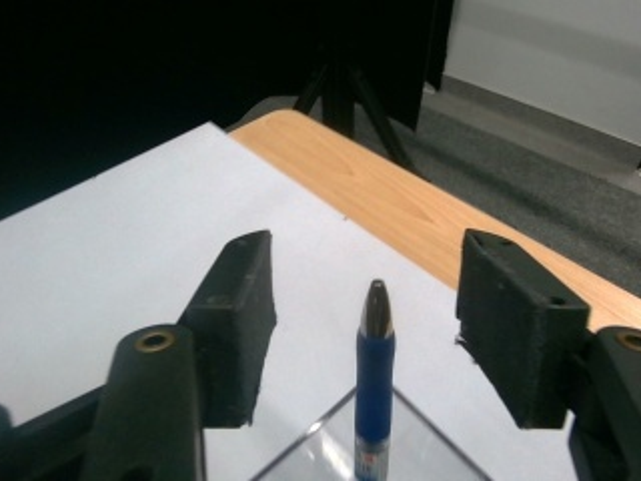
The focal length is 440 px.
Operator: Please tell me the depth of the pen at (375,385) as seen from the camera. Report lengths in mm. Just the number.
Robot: 128
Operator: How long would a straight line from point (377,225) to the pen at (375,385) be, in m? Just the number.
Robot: 0.245
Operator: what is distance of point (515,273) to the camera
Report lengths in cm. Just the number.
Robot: 7.9
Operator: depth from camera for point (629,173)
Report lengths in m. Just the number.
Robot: 1.355
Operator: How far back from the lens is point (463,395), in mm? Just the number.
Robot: 244
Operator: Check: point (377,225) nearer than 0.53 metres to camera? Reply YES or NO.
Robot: YES
